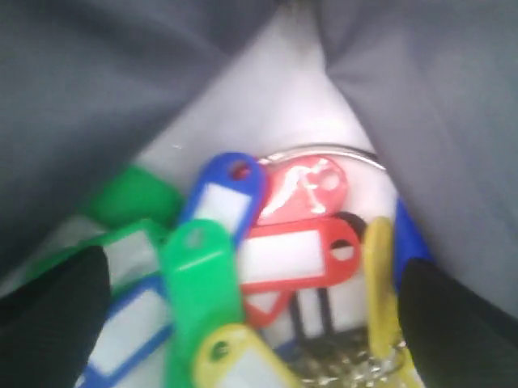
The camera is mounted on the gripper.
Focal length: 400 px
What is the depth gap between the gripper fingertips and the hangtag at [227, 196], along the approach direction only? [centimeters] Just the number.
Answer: 1.6
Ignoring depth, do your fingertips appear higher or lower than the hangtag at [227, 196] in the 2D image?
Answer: Lower.
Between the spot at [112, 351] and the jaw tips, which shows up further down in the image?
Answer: The spot at [112, 351].
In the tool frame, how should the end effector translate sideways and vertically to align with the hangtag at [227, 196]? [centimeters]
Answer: left 0.9; up 2.1
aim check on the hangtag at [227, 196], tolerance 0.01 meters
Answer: No.
